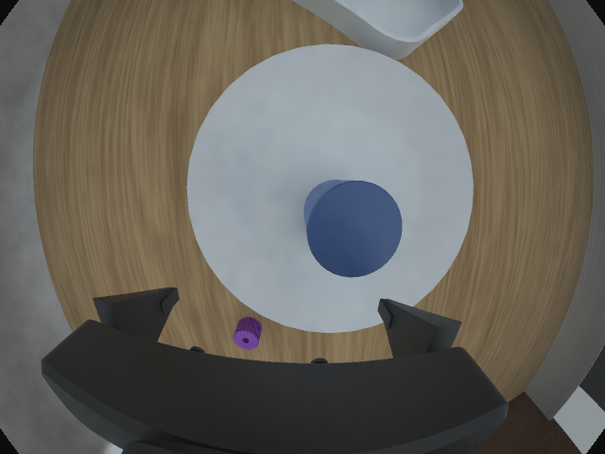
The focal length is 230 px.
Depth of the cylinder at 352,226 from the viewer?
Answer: 0.104 metres or so.
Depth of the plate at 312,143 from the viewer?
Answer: 0.160 metres or so.
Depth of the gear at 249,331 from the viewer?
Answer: 0.173 metres or so.
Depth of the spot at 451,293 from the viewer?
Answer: 0.195 metres or so.
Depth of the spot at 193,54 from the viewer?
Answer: 0.143 metres or so.
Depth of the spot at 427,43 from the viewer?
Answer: 0.142 metres or so.
